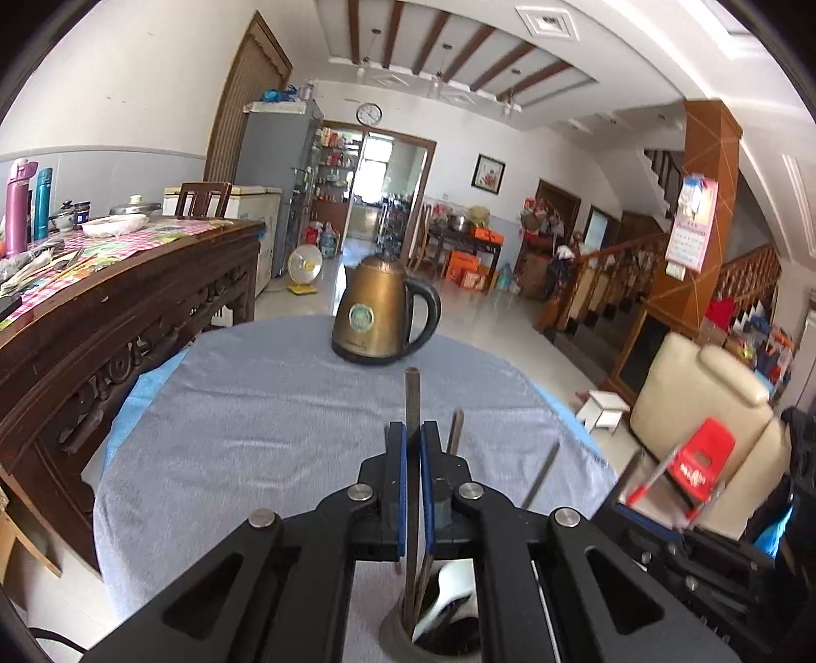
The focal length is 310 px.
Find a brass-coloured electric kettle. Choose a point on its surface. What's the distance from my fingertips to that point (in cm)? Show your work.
Where the fingertips would meet: pixel (406, 431), depth ~ 13.1 cm
Brass-coloured electric kettle: pixel (375, 314), depth ~ 59.8 cm
Forward = object depth - fingertip depth = 59.8 - 13.1 = 46.7 cm
Right of the fingertips ~ -6.0 cm
Down from the fingertips ~ -10.3 cm
Straight-line distance = sqrt(forward**2 + right**2 + down**2) = sqrt(46.7**2 + (-6.0)**2 + (-10.3)**2) = 48.2 cm
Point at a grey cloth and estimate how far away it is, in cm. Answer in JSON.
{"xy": [261, 417], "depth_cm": 42.4}
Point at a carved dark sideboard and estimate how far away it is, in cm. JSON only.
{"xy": [177, 298], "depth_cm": 48.1}
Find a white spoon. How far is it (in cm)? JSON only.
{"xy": [457, 581], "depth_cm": 18.2}
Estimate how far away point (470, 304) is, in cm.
357.5
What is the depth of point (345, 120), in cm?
357.5
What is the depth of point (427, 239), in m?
4.455
